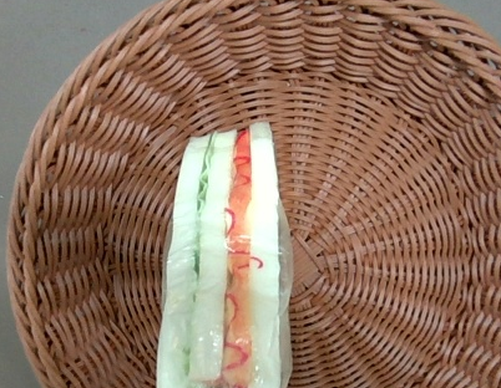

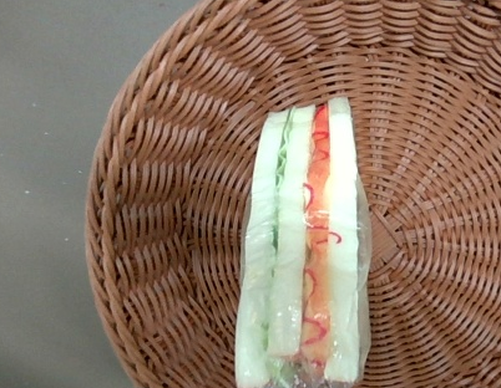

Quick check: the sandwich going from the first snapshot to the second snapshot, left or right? Right.
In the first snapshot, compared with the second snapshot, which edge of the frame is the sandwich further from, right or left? Right.
